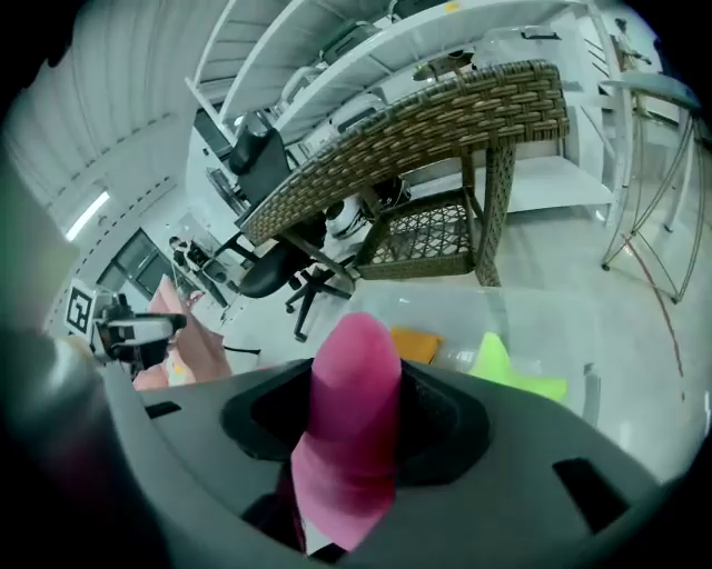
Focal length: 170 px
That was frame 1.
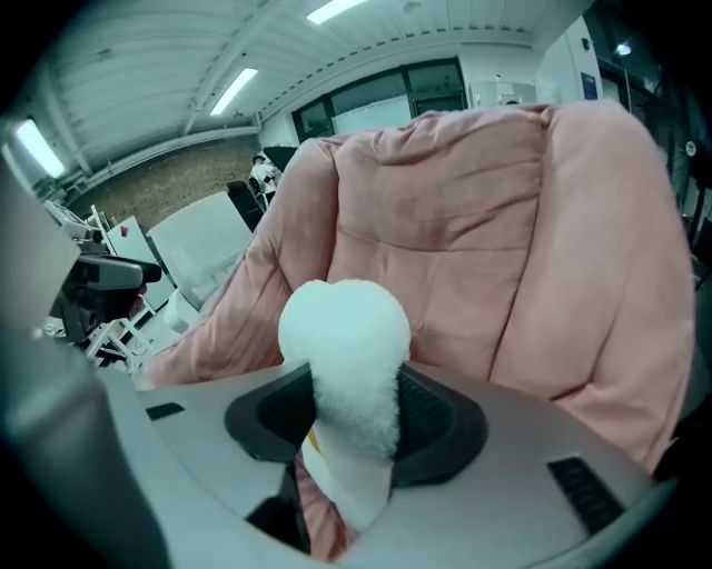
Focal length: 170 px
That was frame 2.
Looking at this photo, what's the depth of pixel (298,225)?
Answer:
About 329 millimetres.
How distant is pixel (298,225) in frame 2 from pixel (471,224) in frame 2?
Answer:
About 306 millimetres.
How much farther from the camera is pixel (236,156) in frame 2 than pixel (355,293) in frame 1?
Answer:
2362 millimetres.
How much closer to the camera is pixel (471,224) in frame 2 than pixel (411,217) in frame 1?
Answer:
449 millimetres.
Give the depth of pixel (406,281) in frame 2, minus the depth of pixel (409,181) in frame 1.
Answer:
-974 millimetres.
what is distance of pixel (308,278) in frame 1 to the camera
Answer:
About 1056 millimetres.
